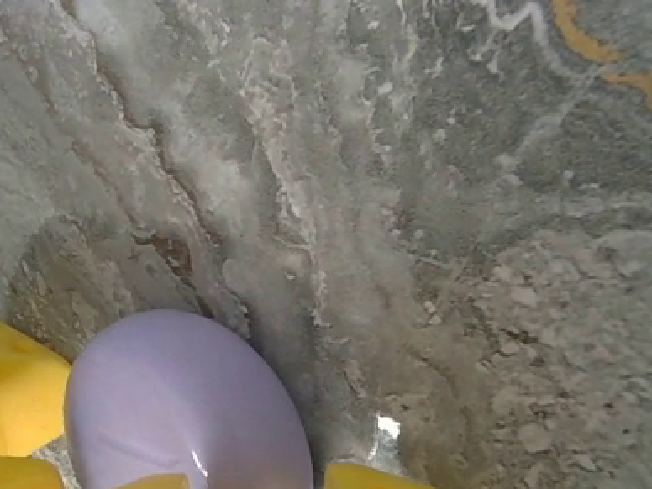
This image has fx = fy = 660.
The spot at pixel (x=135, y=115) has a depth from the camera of 11.4 cm.
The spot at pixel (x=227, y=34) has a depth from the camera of 9.9 cm.
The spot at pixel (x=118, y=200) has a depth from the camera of 12.2 cm.
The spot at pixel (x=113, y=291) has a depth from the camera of 12.9 cm.
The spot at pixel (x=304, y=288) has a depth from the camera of 10.2 cm.
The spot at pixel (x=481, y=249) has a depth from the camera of 8.6 cm.
